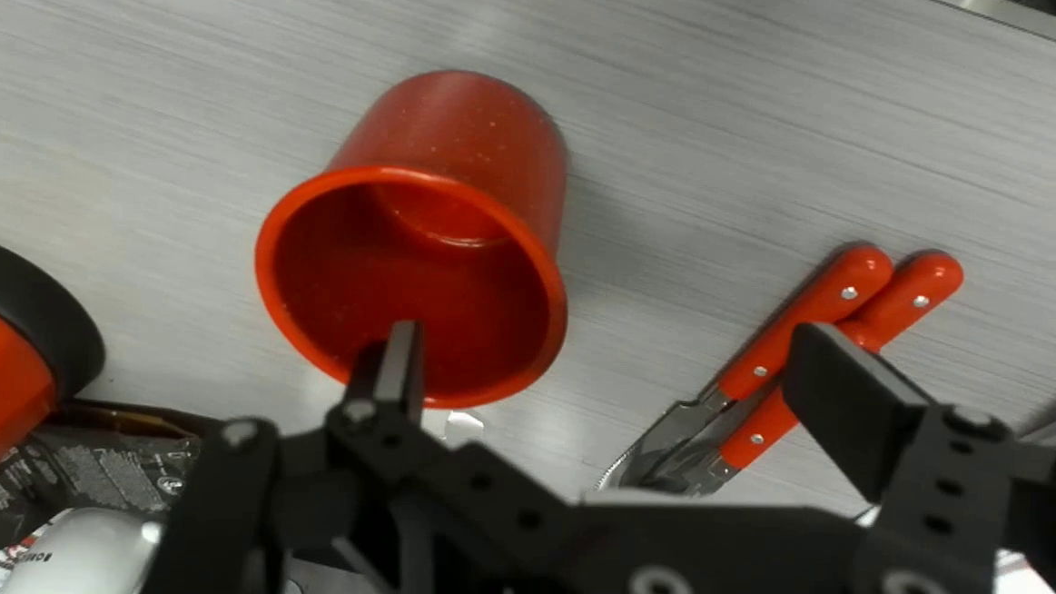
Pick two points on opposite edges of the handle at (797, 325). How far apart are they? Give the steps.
Real span ≈ 8.5 cm
Endpoints: (722, 392), (882, 252)
Span in the image = √((882 - 722)² + (392 - 252)²) = 213 px
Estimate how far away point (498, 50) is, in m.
0.219
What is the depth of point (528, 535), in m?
0.082
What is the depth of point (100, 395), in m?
0.385
